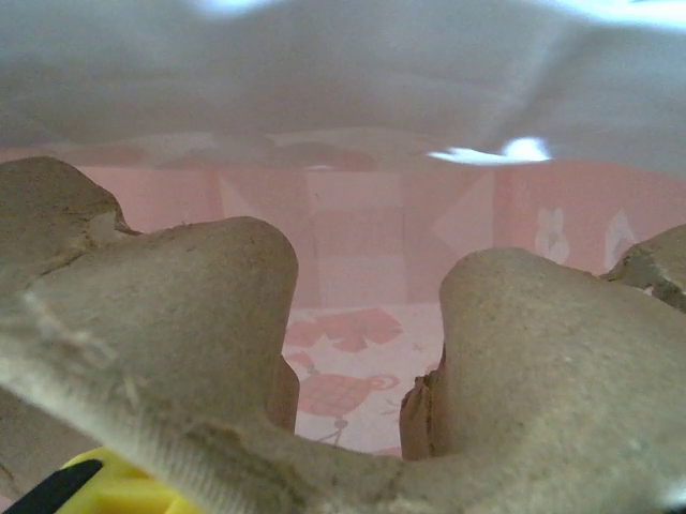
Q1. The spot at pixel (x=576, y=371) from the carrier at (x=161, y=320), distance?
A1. 54 mm

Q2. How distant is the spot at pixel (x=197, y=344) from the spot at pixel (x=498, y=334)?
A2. 44 mm

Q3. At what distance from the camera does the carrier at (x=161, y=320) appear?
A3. 57 mm

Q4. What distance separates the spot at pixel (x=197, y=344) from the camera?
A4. 57 mm

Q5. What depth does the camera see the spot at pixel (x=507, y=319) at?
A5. 64 mm

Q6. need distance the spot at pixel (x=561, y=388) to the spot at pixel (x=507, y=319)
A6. 15 mm

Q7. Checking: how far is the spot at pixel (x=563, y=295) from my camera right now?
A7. 64 mm

